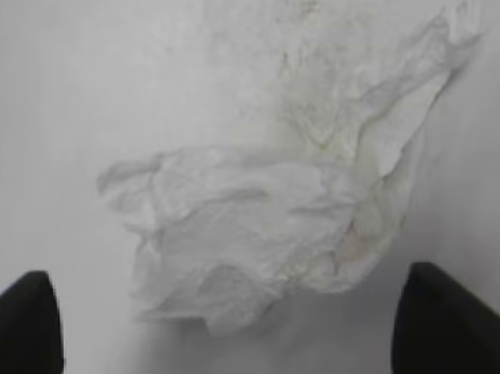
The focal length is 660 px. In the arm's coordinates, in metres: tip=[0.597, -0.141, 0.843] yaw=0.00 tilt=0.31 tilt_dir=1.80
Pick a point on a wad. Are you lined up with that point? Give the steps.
Wad: at (274, 217)
Spot straight below the gripper: (241, 253)
Gap right in the image ≈ 0.009 m
Gap up in the image ≈ 0.009 m
Image right, in the arm's axes = (cos(yaw), sin(yaw)) = (cos(0.00), sin(0.00)) = (1.000, 0.000)
Image up, in the arm's axes = (-sin(yaw), cos(yaw)) = (0.000, 1.000)
Move = gap right * image right + gap up * image up = 0.009 * (1.000, 0.000) + 0.009 * (0.000, 1.000) = (0.009, 0.009) m
Goal = tip + move = (0.597, -0.141) + (0.009, 0.009) = (0.606, -0.132) m
Distance to move = sqrt(0.009^2 + 0.009^2) = 0.013 m
Lined up (within 0.02 m)? 0.013 < 0.02, so yes
